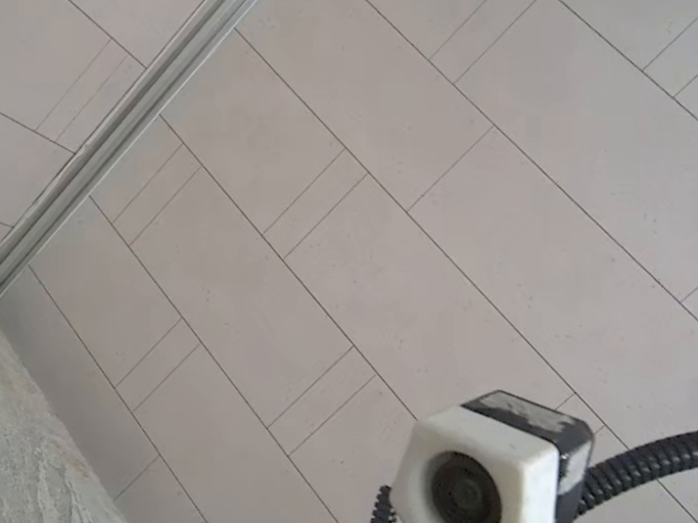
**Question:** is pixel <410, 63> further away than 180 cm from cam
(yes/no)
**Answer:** no

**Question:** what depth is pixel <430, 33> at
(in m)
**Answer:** 0.78

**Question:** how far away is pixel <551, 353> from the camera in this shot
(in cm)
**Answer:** 72

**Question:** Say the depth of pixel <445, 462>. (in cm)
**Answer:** 17

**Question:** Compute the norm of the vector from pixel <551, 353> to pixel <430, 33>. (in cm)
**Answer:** 34

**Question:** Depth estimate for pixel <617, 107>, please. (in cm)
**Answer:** 75

